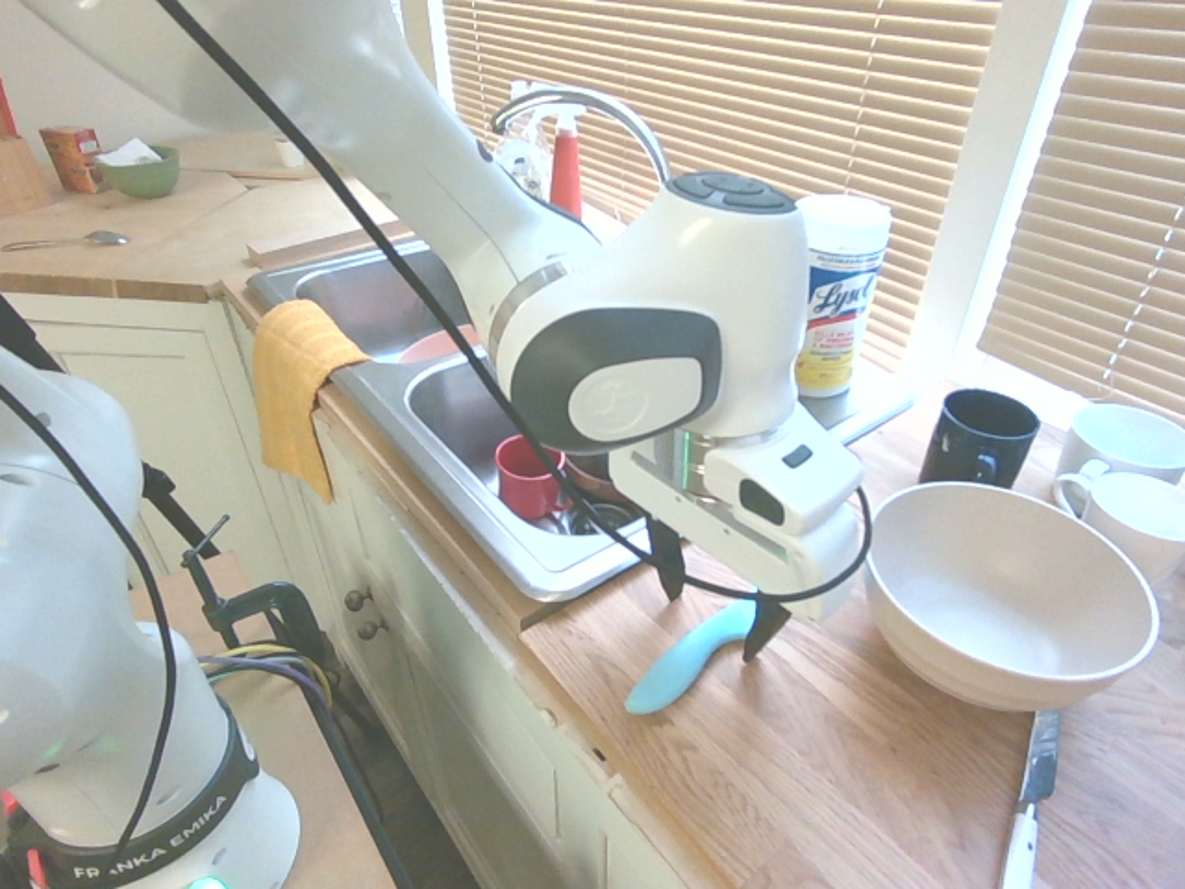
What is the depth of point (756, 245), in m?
0.353
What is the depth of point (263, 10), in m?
0.228
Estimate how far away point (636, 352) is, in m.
0.342
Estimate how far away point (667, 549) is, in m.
0.563
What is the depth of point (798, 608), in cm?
45.3
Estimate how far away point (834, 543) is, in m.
0.423
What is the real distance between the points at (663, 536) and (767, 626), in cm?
10.2
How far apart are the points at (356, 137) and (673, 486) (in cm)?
29.1
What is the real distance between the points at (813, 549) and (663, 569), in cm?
18.5
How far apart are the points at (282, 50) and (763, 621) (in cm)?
42.4
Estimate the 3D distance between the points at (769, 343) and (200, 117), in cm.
27.0
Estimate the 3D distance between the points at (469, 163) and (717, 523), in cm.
26.7
